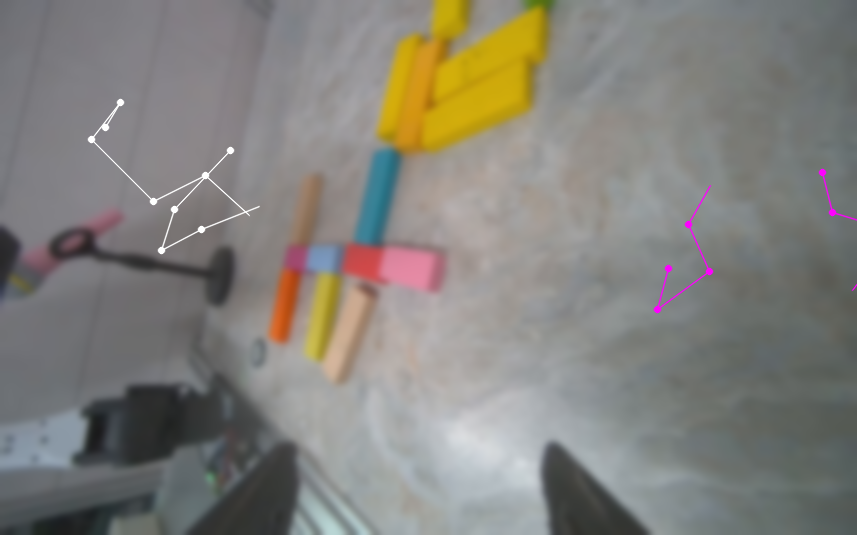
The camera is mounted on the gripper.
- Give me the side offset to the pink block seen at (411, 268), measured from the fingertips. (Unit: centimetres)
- Left 0.5 centimetres
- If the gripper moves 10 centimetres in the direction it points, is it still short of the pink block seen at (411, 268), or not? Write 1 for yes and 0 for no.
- 1
